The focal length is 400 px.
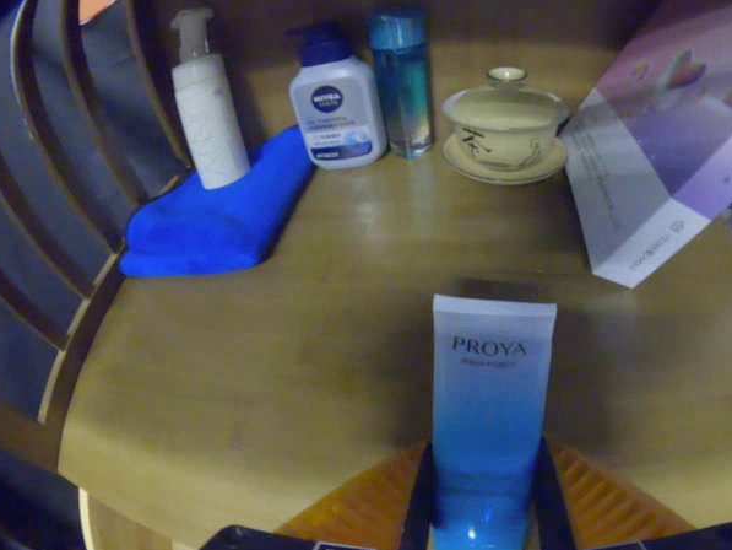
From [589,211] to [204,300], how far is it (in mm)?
230

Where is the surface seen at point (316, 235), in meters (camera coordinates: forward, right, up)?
(0.244, -0.031, 0.028)

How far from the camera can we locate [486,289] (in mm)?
185

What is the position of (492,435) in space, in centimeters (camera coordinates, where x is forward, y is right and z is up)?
(10.6, 3.5, -5.6)

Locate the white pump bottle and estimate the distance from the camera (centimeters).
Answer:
(211, 104), 26.5 centimeters

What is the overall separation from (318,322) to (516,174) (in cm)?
15.8

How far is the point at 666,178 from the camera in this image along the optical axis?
0.124 metres

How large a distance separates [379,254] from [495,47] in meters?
0.195

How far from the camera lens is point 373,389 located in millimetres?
163

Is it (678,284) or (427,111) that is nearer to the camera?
(678,284)

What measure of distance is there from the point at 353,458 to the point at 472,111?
21.5cm

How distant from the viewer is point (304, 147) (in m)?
0.313

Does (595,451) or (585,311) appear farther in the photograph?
(585,311)

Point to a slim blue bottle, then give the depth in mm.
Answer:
(404,81), 243 mm

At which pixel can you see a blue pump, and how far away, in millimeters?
(337, 104), 258 millimeters

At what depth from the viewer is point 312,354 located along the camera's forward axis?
0.183 metres

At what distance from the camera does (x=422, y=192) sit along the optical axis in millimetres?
255

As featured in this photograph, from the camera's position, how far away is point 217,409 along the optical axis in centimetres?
17.2

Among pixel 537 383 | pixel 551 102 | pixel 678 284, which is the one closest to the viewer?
pixel 537 383

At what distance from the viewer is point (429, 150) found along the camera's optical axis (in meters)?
0.295
